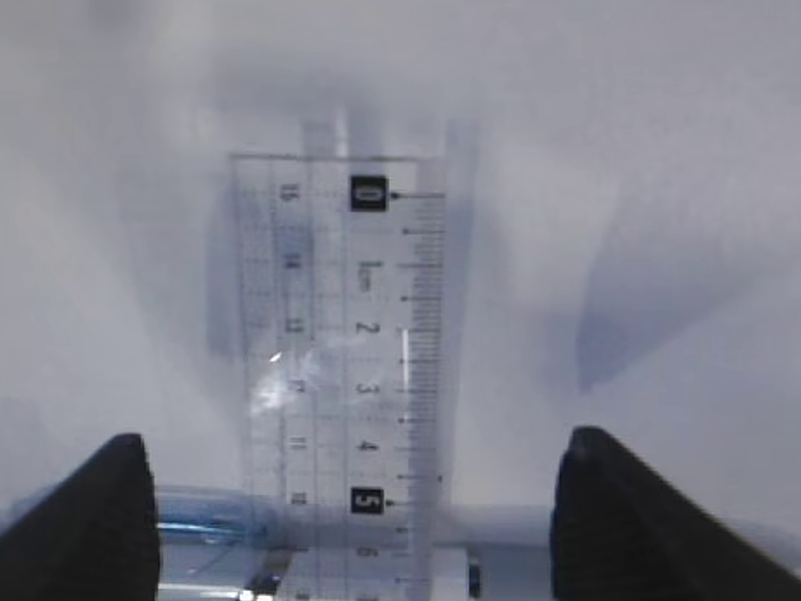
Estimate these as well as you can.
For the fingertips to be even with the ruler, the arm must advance 0.7 centimetres.
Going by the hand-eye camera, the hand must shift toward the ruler up.
